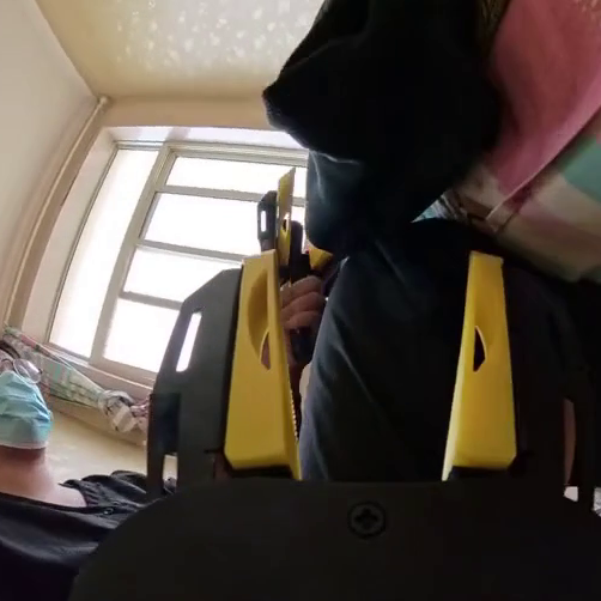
Comparing point x=122, y=442 with point x=114, y=107, the object at greater depth is point x=114, y=107.
By my estimate, point x=170, y=187 is 2.33 m from the camera.
As the crow flies, point x=170, y=187 to point x=134, y=451 is 1.76 m.
The depth at point x=119, y=84 is 2.19 m.
The depth of point x=120, y=133 is 2.40 m.
Between point x=145, y=150 and point x=134, y=451, the lens is nearest to point x=134, y=451.
The distance from point x=114, y=107 to point x=122, y=442 is 2.52 m.
